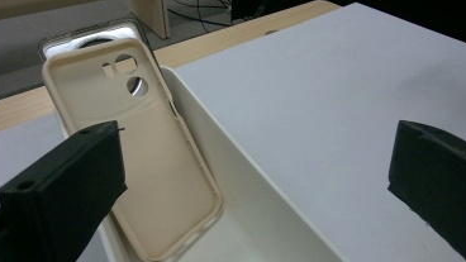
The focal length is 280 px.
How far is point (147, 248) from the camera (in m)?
0.21
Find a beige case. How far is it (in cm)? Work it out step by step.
Location: (107, 86)
Edge pixels: (86, 48), (185, 245)
Apparent size = sqrt((185 - 86)**2 + (245 - 48)**2) = 220 px
Actual size ~ 17.3 cm
Distance = focal length * actual size / apparent size = 280 * 17.3 / 220 = 22.0 cm
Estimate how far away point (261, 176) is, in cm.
17.0
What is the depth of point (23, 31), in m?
1.83
